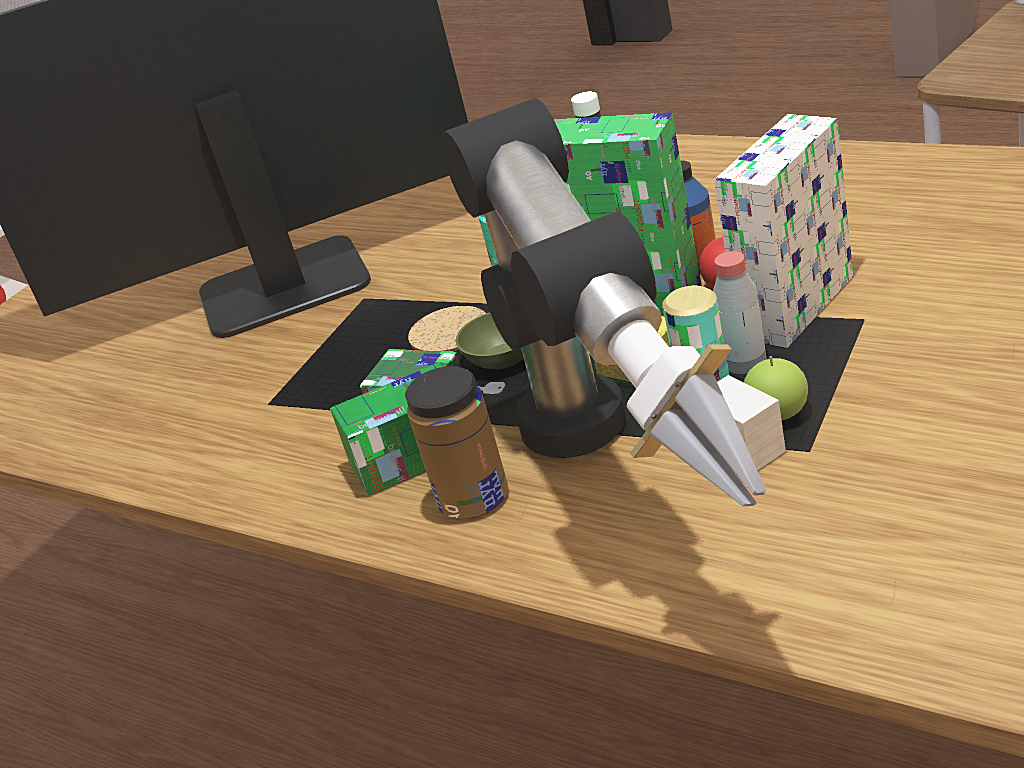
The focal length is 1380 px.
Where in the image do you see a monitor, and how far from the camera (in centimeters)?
(213, 141), 170.8 centimeters

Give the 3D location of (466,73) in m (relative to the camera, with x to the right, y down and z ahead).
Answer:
(-0.140, -0.957, 4.251)

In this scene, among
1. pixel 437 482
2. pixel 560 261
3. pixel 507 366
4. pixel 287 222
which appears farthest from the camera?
pixel 287 222

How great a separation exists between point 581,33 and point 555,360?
3154 millimetres

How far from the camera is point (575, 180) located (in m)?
1.51

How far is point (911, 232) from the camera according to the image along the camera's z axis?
5.314 feet

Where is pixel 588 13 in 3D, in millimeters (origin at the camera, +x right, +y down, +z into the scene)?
(230, -1114, 4147)

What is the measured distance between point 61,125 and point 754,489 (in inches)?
41.56

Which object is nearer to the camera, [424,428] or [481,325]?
[424,428]

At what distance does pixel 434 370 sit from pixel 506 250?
0.445 feet

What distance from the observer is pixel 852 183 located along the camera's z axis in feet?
5.75

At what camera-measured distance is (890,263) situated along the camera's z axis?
1573 mm

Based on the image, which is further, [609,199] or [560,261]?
[609,199]

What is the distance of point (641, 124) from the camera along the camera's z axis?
1487 mm

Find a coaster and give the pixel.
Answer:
[441,328]

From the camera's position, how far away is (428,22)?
1.75 m

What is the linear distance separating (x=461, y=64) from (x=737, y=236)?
304.5cm

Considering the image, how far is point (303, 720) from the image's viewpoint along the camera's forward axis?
209.4 cm

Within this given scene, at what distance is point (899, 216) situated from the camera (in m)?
1.66
